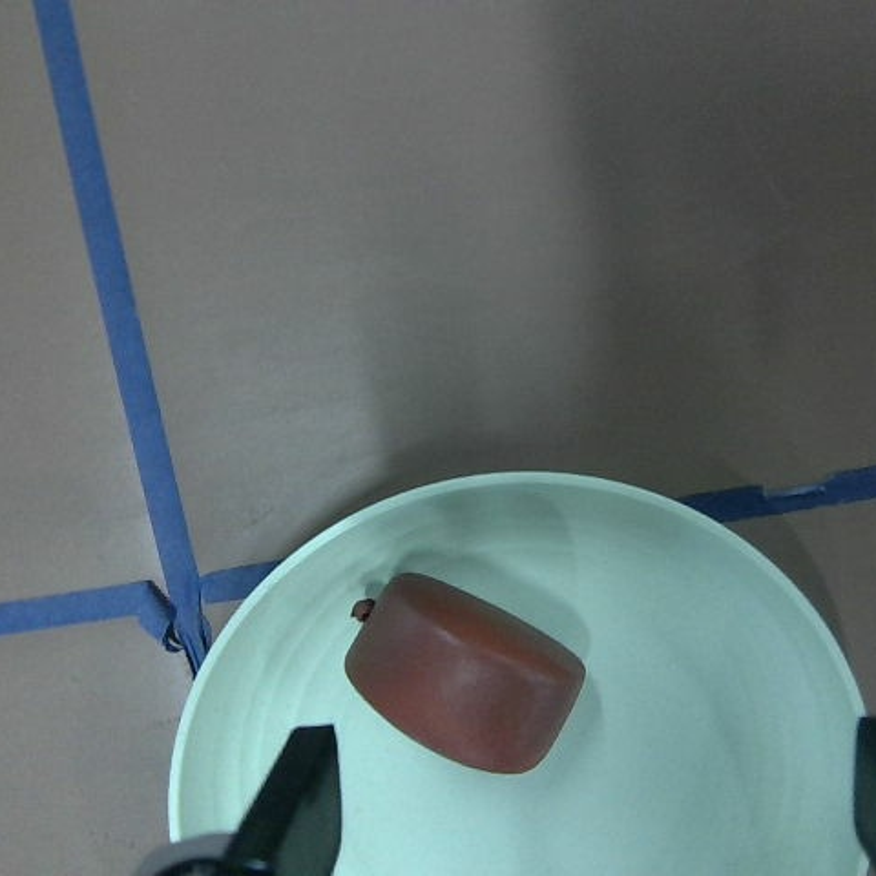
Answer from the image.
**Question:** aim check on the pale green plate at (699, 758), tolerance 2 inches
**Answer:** No.

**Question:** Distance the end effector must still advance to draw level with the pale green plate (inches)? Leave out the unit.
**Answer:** 3.7

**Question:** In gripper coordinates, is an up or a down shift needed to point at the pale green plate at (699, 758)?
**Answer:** down

